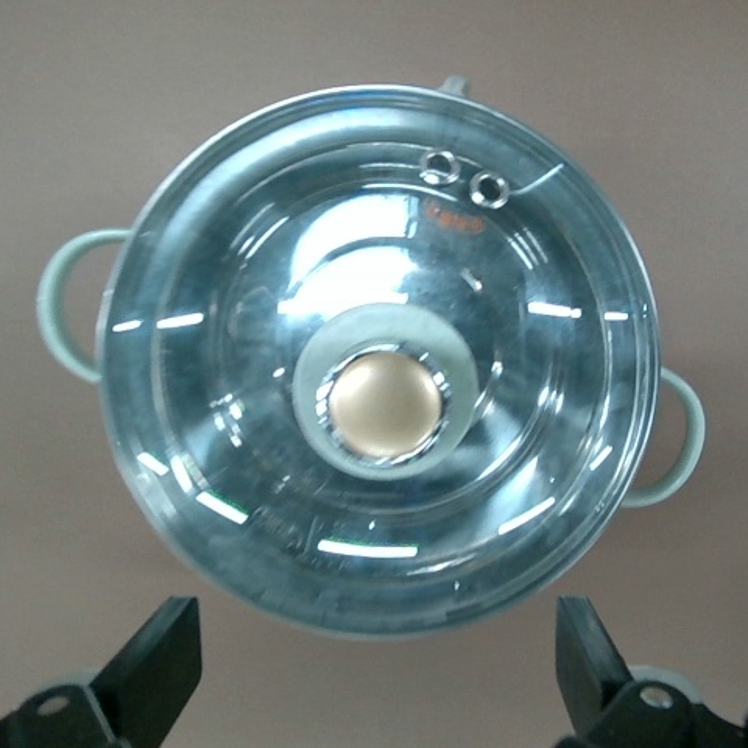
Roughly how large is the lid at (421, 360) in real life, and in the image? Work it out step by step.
Physical span ~ 24.5 cm
Endpoints: (102, 360), (656, 360)
Span in the image = 656 - 102 = 554 px
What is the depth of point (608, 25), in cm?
37.2
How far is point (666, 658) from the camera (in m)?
0.450
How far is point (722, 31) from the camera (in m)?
0.376
